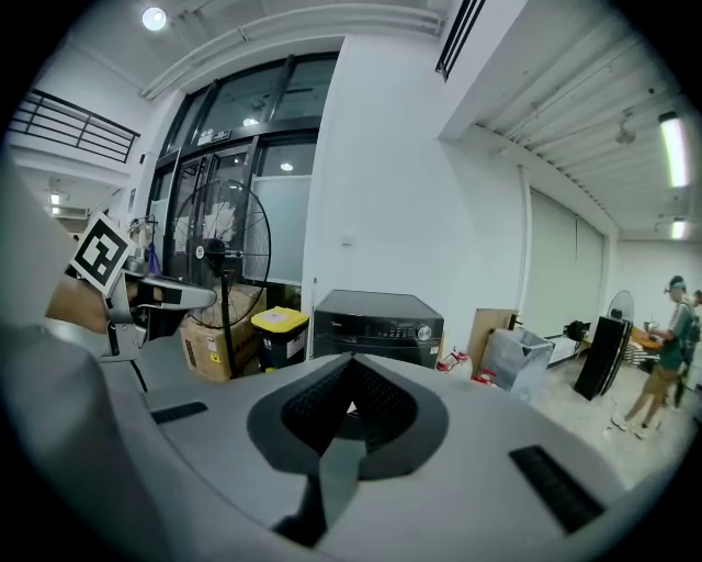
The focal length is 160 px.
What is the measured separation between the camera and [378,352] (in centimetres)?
70.2

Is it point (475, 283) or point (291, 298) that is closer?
point (475, 283)

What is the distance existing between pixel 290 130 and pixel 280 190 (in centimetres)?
78.1

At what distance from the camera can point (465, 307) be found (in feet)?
4.745

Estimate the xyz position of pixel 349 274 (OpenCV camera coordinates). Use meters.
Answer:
(-0.006, 0.008, 1.463)

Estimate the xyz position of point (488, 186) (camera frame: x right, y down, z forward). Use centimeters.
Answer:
(146.4, -92.9, 131.1)

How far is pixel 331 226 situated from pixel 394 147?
982 millimetres

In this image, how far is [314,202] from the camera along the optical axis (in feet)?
4.568

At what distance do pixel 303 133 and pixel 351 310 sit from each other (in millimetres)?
2154

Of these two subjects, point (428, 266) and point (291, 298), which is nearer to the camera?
point (428, 266)

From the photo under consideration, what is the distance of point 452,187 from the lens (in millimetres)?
1336

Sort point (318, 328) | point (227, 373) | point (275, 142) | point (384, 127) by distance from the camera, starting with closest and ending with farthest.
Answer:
1. point (318, 328)
2. point (227, 373)
3. point (384, 127)
4. point (275, 142)

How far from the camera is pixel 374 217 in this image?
1.402 m

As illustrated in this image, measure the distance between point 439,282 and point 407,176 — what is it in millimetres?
1034

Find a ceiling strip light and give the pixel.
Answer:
(672,148)

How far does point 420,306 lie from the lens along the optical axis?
2.881 ft

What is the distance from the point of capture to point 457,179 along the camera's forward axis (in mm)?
1323

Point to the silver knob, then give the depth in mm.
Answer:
(425,330), 677 mm

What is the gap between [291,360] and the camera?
4.124 feet
